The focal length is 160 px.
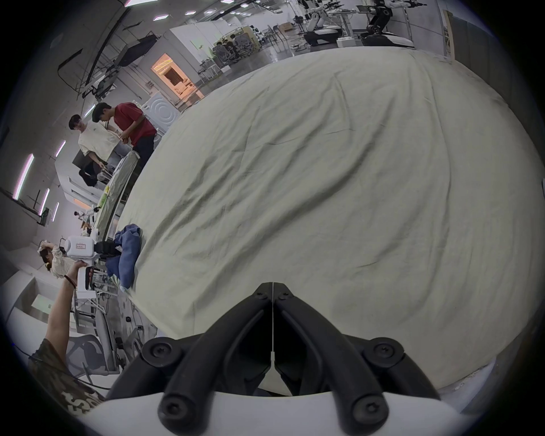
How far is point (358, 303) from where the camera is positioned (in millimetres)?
131

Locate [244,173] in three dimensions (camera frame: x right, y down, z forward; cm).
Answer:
(-4.8, -7.7, 27.0)

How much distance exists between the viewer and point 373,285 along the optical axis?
131 millimetres

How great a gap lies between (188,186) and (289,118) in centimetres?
26.7

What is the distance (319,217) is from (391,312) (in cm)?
13.4

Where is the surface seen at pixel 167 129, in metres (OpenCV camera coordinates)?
(-1.690, -1.443, 1.990)

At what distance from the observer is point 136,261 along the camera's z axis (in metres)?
0.339

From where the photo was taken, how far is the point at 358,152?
0.637 ft

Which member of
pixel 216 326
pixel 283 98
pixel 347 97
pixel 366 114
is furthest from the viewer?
pixel 283 98

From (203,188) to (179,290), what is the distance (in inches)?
7.95

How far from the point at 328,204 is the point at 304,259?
0.071 meters

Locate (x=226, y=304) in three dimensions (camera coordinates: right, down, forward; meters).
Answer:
(-0.062, 0.116, 0.192)

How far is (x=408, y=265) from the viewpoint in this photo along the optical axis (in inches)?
4.79

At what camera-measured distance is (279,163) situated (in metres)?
0.246

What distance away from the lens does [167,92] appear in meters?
4.288

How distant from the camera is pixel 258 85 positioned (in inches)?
18.73

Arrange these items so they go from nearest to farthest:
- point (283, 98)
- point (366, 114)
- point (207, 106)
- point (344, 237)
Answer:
1. point (344, 237)
2. point (366, 114)
3. point (283, 98)
4. point (207, 106)

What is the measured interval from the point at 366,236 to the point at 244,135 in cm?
31.5

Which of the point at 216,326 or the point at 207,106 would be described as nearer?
the point at 216,326

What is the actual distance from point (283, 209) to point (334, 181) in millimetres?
76

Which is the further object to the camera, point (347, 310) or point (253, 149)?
point (253, 149)

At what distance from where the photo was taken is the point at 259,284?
18.5 centimetres

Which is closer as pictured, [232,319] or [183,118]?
[232,319]
